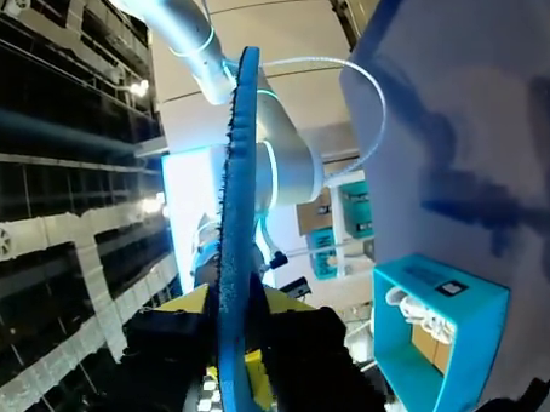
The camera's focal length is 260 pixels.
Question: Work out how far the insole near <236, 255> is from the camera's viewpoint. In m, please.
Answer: 0.094 m

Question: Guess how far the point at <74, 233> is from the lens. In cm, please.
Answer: 354.0 cm

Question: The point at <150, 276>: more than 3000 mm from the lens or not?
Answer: yes

